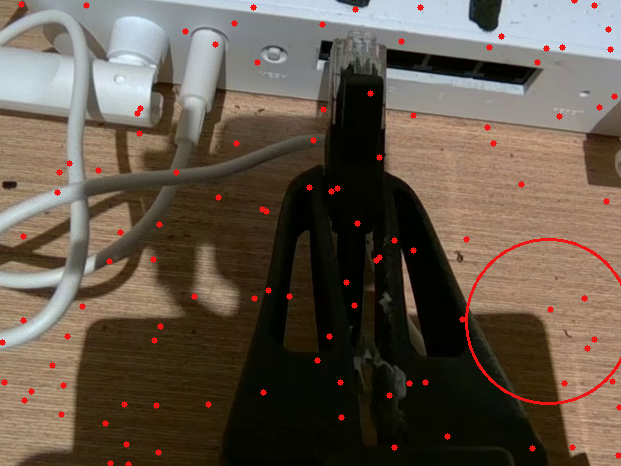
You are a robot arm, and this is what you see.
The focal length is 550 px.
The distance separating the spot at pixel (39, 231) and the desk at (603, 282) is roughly 14.4 centimeters.
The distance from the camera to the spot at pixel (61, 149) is 14.0 centimeters.
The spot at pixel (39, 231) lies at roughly 13.3 centimeters from the camera.
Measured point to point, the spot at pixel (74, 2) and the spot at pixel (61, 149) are 3.8 centimeters apart.
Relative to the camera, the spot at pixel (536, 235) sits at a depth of 14.5 centimeters.
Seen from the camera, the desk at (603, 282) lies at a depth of 14.2 centimeters.
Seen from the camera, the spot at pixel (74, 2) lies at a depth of 11.9 centimeters.
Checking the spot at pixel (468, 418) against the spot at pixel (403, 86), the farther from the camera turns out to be the spot at pixel (403, 86).
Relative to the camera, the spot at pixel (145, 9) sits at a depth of 11.9 centimeters.
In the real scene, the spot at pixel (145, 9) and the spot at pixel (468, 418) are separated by 10.5 centimeters, point to point.
